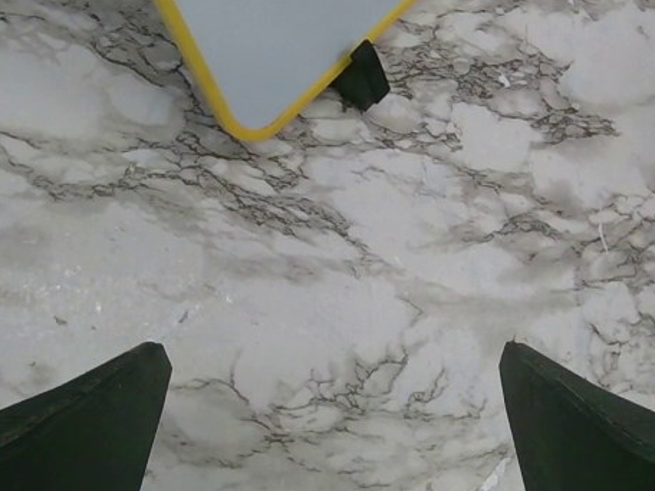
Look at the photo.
From the camera's point of view, is pixel column 648, row 425 more than 2 in away?
=> Yes.
Which lies at the greater depth: pixel column 599, row 56 or pixel column 95, row 75?
=> Pixel column 599, row 56.
Compute the norm of the vector from pixel column 201, row 267 to pixel column 648, row 425. A rough figure will do.
=> Around 9 in.
